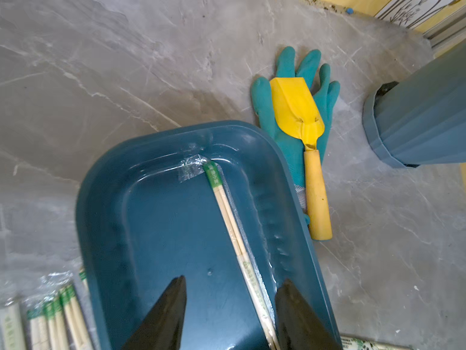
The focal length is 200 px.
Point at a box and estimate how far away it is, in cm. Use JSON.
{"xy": [156, 235], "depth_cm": 19.7}
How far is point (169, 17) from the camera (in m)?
0.241
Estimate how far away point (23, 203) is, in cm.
17.0
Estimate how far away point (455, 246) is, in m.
0.340
